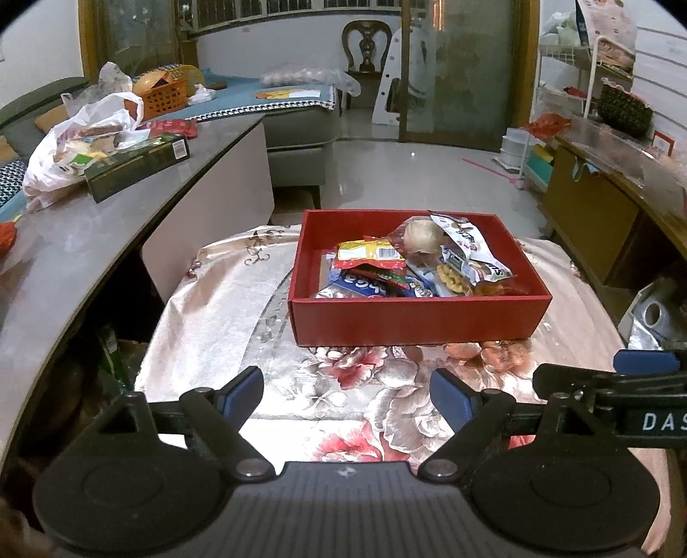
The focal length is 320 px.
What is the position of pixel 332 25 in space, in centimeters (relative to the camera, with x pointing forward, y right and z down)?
(210.3, -12.2, -246.6)

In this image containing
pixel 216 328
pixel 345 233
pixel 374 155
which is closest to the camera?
pixel 216 328

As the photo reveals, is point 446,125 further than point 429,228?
Yes

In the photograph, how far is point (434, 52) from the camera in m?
1.422

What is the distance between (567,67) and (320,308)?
165.1 centimetres

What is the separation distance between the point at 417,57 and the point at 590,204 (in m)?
1.460

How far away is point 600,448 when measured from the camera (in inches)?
2.03

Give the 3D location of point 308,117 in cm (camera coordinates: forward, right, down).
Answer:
(81.1, -10.9, -52.0)

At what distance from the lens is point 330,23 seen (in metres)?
2.088

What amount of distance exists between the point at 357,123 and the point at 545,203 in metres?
1.654

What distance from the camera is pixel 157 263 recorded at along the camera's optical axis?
352 mm

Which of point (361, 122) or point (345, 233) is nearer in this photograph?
point (345, 233)

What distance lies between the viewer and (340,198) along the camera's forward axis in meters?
1.192

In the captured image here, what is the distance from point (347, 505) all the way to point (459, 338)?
0.312 m

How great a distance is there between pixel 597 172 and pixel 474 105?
52.81 inches

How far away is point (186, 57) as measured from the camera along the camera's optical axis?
207.2 centimetres

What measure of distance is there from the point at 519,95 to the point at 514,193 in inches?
29.66

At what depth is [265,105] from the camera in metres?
0.775

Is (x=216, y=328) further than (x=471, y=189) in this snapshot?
No

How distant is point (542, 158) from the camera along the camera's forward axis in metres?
1.045

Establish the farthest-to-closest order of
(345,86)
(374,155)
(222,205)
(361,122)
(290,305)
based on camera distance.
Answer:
1. (361,122)
2. (374,155)
3. (345,86)
4. (222,205)
5. (290,305)

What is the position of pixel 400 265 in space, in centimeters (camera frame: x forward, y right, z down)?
(33.8, 5.9, -3.6)

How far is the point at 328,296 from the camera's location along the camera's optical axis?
0.332 metres
